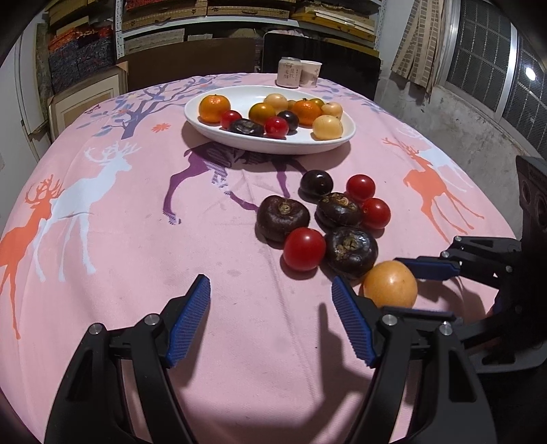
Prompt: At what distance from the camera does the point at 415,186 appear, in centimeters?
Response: 24.1 cm

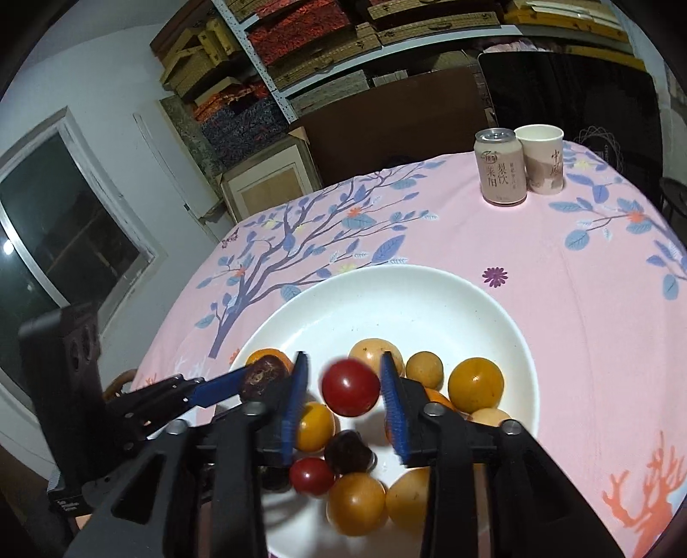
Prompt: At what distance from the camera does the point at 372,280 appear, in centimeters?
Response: 25.2 cm

